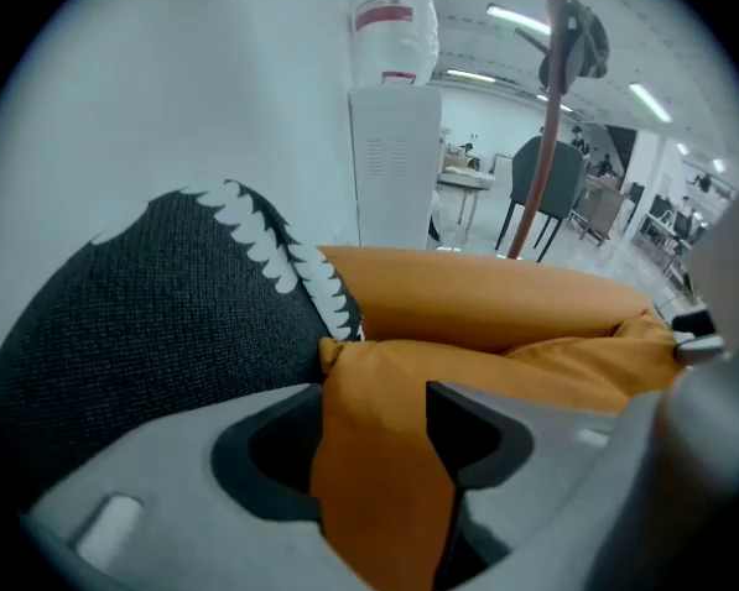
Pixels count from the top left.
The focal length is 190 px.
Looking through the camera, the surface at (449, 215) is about 154.7 centimetres away.
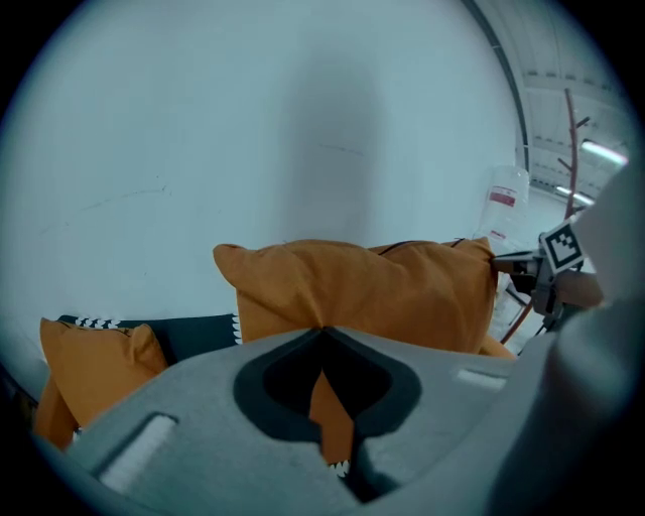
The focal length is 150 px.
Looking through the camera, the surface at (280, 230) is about 28.5 centimetres away.
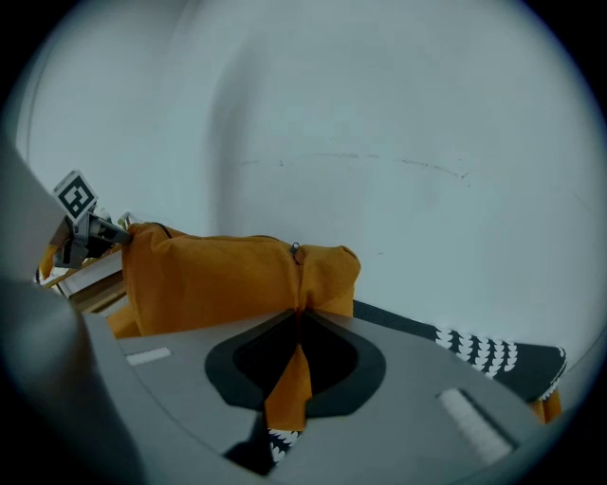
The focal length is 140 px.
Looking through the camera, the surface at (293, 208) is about 31.5 centimetres away.
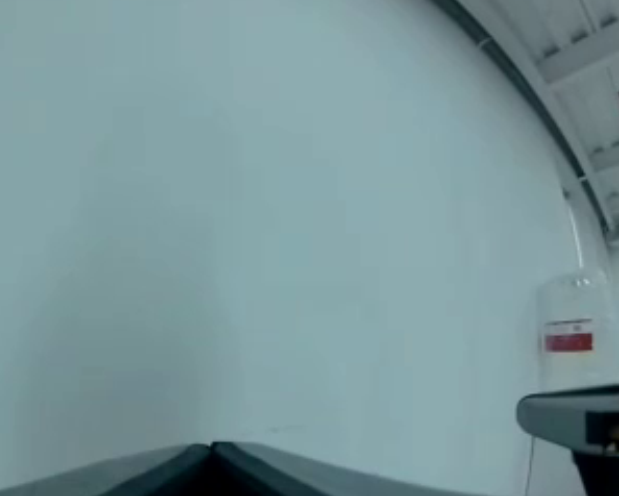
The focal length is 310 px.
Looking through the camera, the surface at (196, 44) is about 42.4 centimetres away.
